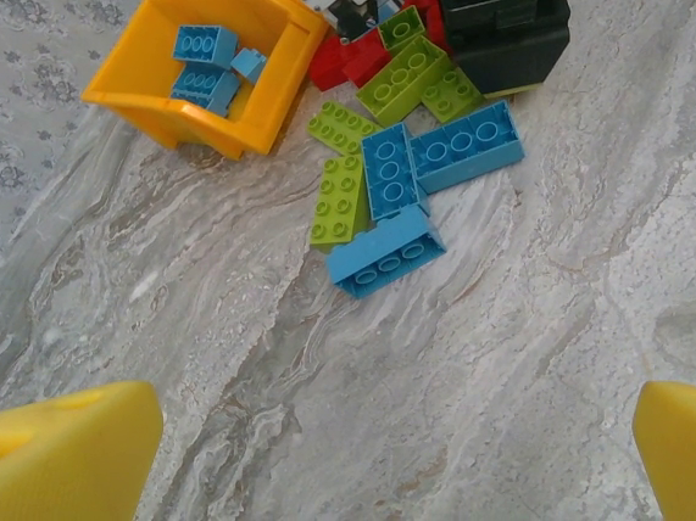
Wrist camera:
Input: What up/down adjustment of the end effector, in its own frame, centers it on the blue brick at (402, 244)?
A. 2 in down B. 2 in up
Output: A
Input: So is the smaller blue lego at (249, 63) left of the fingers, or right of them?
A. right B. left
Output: B
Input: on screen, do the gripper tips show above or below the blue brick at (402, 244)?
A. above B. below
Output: B
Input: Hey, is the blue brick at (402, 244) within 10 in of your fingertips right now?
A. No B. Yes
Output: B
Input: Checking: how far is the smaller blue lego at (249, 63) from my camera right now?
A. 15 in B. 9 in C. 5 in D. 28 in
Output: A
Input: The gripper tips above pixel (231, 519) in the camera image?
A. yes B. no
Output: A
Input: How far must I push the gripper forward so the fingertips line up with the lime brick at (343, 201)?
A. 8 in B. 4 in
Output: A
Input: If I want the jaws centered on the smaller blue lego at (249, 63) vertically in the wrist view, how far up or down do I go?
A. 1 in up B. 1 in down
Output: A
